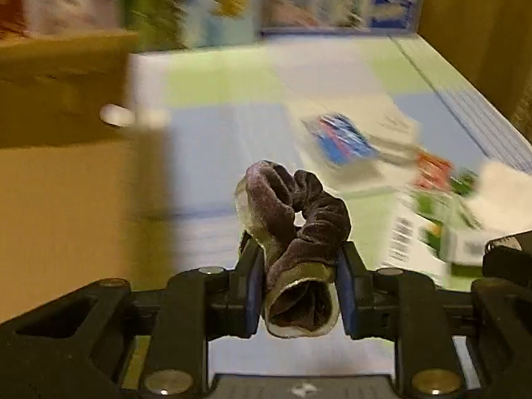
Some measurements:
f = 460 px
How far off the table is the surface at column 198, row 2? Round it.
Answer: 3 inches
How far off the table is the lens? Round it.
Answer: 12 inches
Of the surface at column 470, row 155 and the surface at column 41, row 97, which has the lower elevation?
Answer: the surface at column 470, row 155
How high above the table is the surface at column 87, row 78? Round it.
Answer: 3 inches
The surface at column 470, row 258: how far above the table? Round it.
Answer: 1 inch
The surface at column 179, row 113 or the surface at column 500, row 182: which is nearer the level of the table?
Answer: the surface at column 179, row 113
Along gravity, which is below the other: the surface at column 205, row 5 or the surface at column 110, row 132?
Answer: the surface at column 110, row 132
